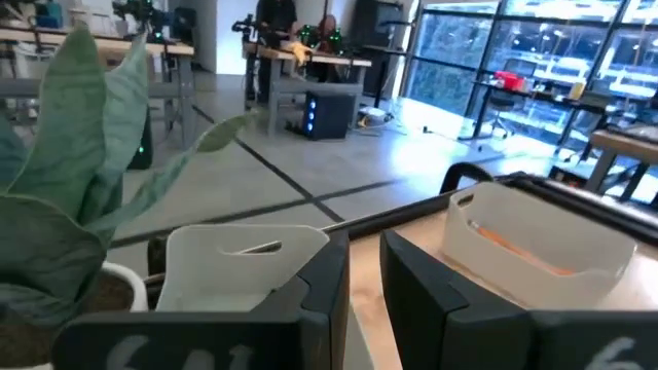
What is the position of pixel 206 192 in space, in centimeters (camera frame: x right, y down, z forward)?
(-85.8, 2.9, 225.9)

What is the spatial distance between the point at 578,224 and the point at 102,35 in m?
2.92

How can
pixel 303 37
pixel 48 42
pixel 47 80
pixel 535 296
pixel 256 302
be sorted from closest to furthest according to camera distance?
pixel 47 80 < pixel 256 302 < pixel 535 296 < pixel 48 42 < pixel 303 37

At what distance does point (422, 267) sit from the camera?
0.08 meters

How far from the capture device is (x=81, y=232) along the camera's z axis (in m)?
0.16

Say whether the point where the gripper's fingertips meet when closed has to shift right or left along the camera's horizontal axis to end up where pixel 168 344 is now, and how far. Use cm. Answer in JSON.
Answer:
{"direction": "left", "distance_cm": 2.8}

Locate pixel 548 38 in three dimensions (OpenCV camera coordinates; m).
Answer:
(2.588, -1.798, 3.951)

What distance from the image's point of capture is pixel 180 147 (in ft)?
9.44

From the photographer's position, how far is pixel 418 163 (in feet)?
11.24

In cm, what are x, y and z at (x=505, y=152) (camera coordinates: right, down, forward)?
(221.1, -45.9, 424.3)

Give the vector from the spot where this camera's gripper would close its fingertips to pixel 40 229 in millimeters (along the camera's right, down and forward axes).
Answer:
(-139, -1, 36)

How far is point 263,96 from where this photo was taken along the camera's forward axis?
11.675 ft

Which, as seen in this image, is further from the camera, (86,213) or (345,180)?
(345,180)

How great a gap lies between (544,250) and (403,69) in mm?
5195

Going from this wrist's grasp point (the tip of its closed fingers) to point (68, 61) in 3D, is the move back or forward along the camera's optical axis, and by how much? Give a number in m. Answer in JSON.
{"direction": "forward", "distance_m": 0.036}

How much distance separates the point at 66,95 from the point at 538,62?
16.334 ft

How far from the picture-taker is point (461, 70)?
185.18 inches

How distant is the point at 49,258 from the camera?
16.3 cm

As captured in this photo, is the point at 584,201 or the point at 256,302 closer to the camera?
the point at 256,302

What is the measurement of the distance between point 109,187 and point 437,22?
5.46 m

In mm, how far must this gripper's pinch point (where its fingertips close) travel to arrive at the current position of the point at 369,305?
264

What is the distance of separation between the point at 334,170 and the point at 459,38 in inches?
122.35

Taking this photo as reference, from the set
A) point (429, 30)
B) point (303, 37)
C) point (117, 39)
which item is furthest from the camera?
point (429, 30)

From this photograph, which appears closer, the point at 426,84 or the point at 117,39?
the point at 117,39

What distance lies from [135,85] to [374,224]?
34.8 cm

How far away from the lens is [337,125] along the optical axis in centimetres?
373.4

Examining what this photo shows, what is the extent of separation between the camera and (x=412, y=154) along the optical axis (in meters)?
3.69
